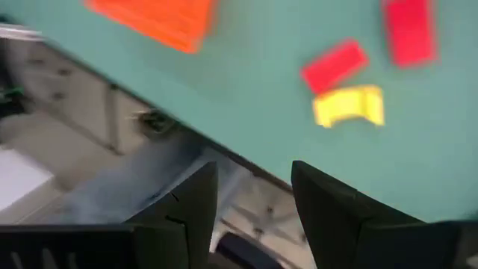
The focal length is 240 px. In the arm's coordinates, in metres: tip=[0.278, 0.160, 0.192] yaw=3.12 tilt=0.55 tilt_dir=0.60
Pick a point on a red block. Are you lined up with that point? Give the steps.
Red block: at (344, 60)
Going straight down, the gripper lands at: (335, 45)
Gap right in the picture ~ 0.012 m
Gap up in the picture ~ -0.010 m
Picture right, in the arm's axes = (cos(yaw), sin(yaw)) = (cos(3.12), sin(3.12)) = (-1.000, 0.022)
Picture up, in the arm's axes = (-sin(yaw), cos(yaw)) = (-0.022, -1.000)
Move = gap right * picture right + gap up * picture up = 0.012 * (-1.000, 0.022) + (-0.010) * (-0.022, -1.000) = (-0.012, 0.010) m
Goal = tip + move = (0.278, 0.160) + (-0.012, 0.010) = (0.266, 0.170) m
Distance to move = sqrt((-0.012)**2 + 0.010**2) = 0.016 m
Lined up (within 0.02 m)? 0.016 < 0.02, so yes
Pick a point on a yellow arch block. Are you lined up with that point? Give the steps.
Yellow arch block: at (349, 103)
Going straight down, the gripper lands at: (335, 45)
Gap right in the picture ~ 0.029 m
Gap up in the picture ~ -0.054 m
Picture right, in the arm's axes = (cos(yaw), sin(yaw)) = (cos(3.12), sin(3.12)) = (-1.000, 0.022)
Picture up, in the arm's axes = (-sin(yaw), cos(yaw)) = (-0.022, -1.000)
Move = gap right * picture right + gap up * picture up = 0.029 * (-1.000, 0.022) + (-0.054) * (-0.022, -1.000) = (-0.028, 0.055) m
Goal = tip + move = (0.278, 0.160) + (-0.028, 0.055) = (0.250, 0.215) m
Distance to move = sqrt((-0.028)**2 + 0.055**2) = 0.062 m
Lined up (within 0.02 m)? 0.062 >= 0.02, so no
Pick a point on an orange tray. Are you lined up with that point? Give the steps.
Orange tray: at (172, 21)
Going straight down, the gripper lands at: (335, 45)
Gap right in the picture ~ -0.190 m
Gap up in the picture ~ 0.007 m
Picture right, in the arm's axes = (cos(yaw), sin(yaw)) = (cos(3.12), sin(3.12)) = (-1.000, 0.022)
Picture up, in the arm's axes = (-sin(yaw), cos(yaw)) = (-0.022, -1.000)
Move = gap right * picture right + gap up * picture up = -0.190 * (-1.000, 0.022) + 0.007 * (-0.022, -1.000) = (0.190, -0.011) m
Goal = tip + move = (0.278, 0.160) + (0.190, -0.011) = (0.468, 0.149) m
Distance to move = sqrt(0.190**2 + (-0.011)**2) = 0.190 m
Lined up (within 0.02 m)? 0.190 >= 0.02, so no
